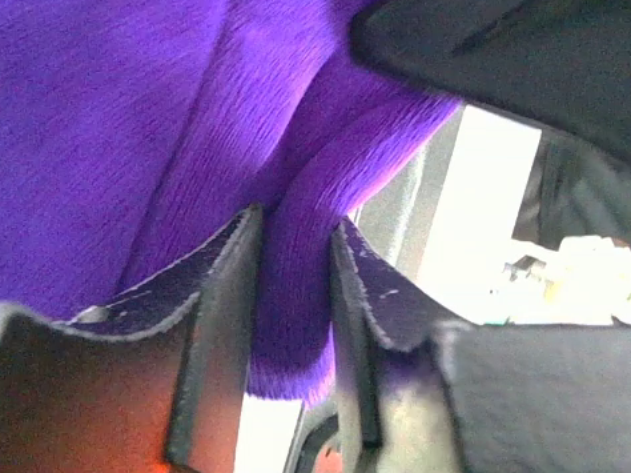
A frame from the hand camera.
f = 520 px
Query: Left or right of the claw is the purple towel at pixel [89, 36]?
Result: left
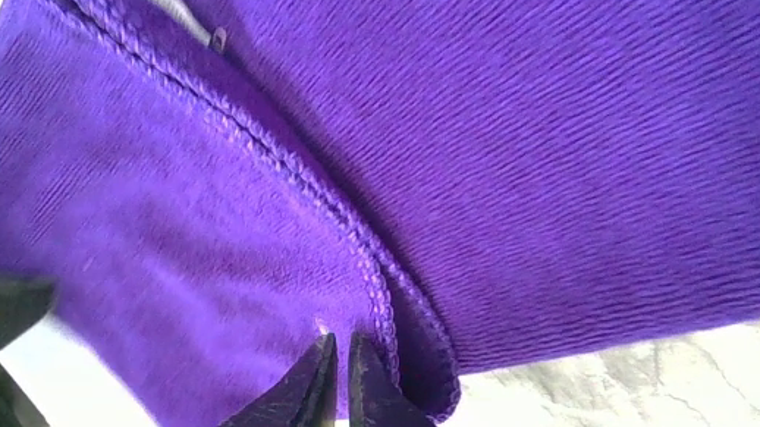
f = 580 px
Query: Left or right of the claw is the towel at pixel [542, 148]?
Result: right
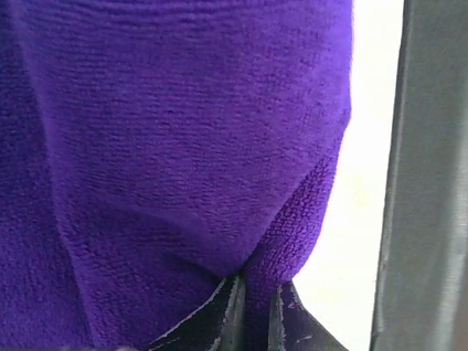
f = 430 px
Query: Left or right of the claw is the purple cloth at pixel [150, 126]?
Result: left
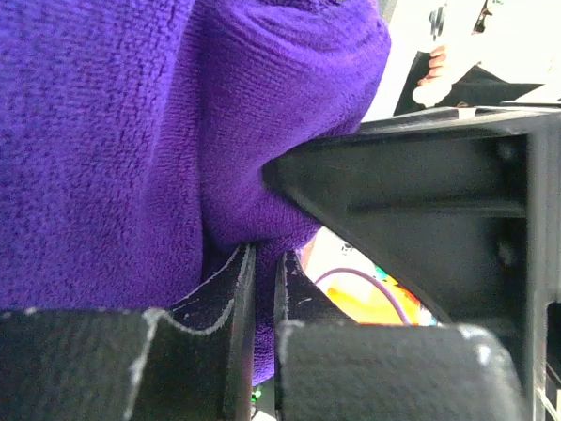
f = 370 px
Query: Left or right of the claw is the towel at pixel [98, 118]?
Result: left
